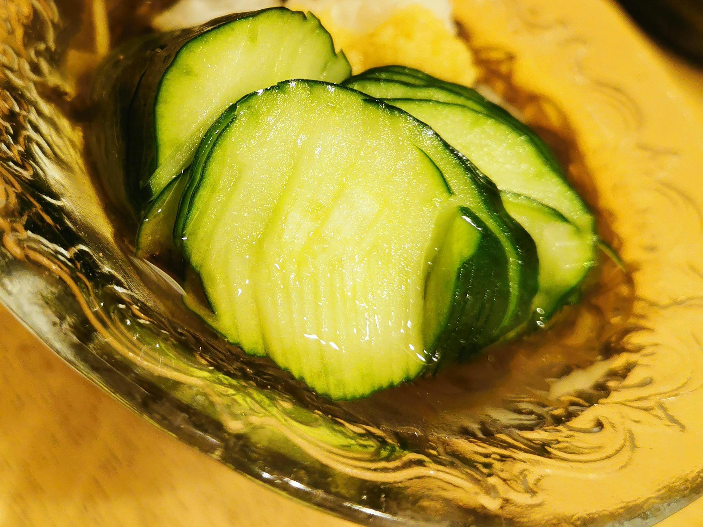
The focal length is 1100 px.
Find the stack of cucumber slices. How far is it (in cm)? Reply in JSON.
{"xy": [335, 201], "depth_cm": 11.5}
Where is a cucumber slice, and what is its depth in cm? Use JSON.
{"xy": [345, 239], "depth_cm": 11.4}
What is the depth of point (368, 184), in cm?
11.6
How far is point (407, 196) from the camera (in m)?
0.116
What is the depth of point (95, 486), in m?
0.121
